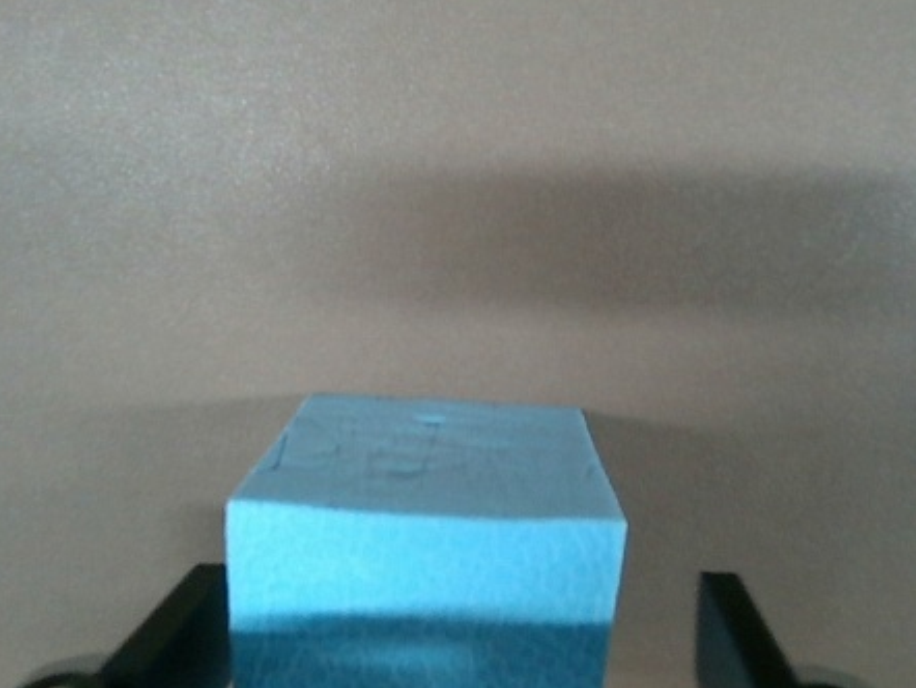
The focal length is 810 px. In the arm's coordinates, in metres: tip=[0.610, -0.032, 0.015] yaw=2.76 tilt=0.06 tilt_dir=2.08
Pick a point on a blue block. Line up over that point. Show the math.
Blue block: pixel (425, 548)
Spot straight below the gripper: (467, 621)
Gap right in the image: about -0.005 m
Gap up in the image: about 0.036 m
Image right, in the arm's axes = (cos(yaw), sin(yaw)) = (cos(2.76), sin(2.76)) = (-0.928, 0.372)
Image up, in the arm's axes = (-sin(yaw), cos(yaw)) = (-0.372, -0.928)
Move = gap right * image right + gap up * image up = -0.005 * (-0.928, 0.372) + 0.036 * (-0.372, -0.928) = (-0.009, -0.035) m
Target = tip + move = (0.610, -0.032) + (-0.009, -0.035) = (0.601, -0.067) m
Length of the move = sqrt((-0.009)^2 + (-0.035)^2) = 0.036 m
Lined up before the move (within 0.02 m)? 0.036 >= 0.02, so no
